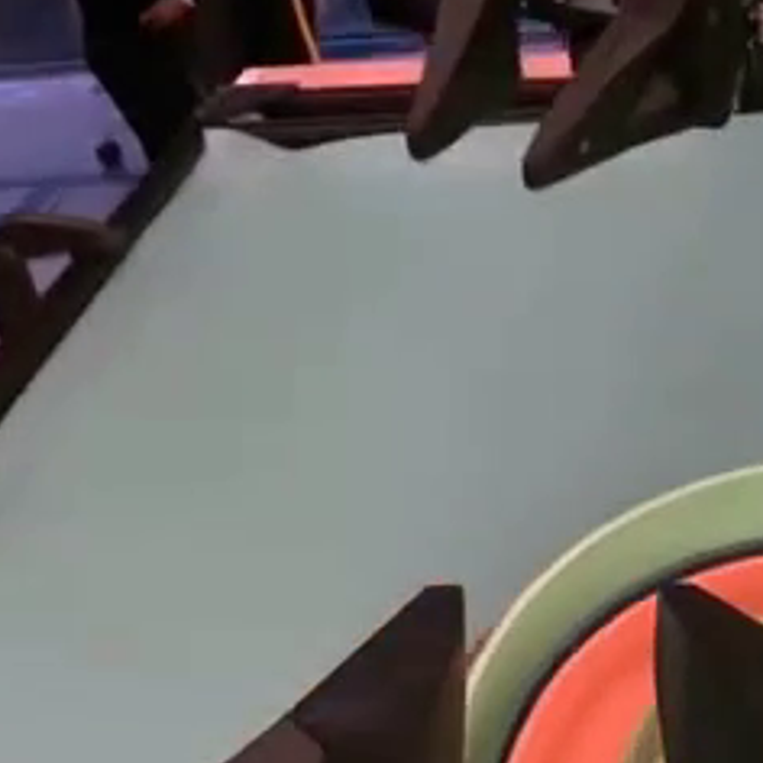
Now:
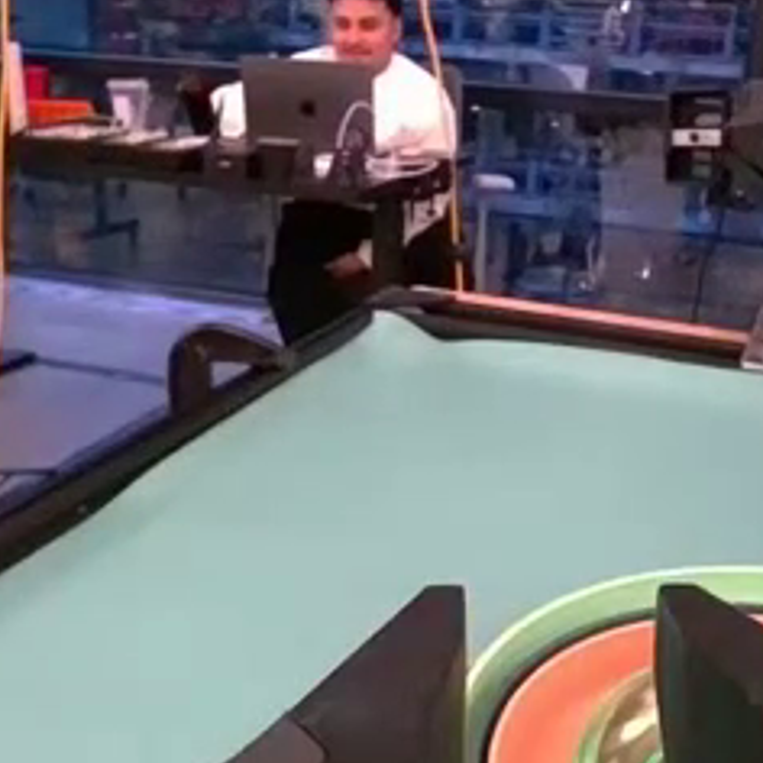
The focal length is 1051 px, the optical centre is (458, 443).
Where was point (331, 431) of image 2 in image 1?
[193, 330]
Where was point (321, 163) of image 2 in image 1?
out of view
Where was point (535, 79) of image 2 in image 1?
out of view
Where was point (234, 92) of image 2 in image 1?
out of view
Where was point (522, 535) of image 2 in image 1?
[455, 439]
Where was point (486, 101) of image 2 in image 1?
out of view
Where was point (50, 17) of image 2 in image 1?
out of view
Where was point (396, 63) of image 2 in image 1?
out of view
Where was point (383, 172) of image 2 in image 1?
out of view
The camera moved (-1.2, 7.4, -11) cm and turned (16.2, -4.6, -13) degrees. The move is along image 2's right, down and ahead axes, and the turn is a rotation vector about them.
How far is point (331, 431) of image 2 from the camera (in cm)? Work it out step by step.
Same point in image 1: (193, 330)
Lens distortion: small
Without the rotation = (193, 330) rotated by (-16.2, 4.6, 13) degrees = (279, 580)
Disparity in y = 580 - 431 = 149 px
Pixels from centre = 580 - 443 = 137 px
Depth = (focal length × move down - pixels from centre × move ahead) / disparity = (1051 × 7.4 - 137 × (-11)) / 149 = (7777.4 - (-1507)) / 149 = 9284.4 / 149 = 62.3 cm
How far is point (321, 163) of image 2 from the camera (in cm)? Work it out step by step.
Same point in image 1: out of view, so can't triangulate
Estimated depth ≈ 217.6 cm
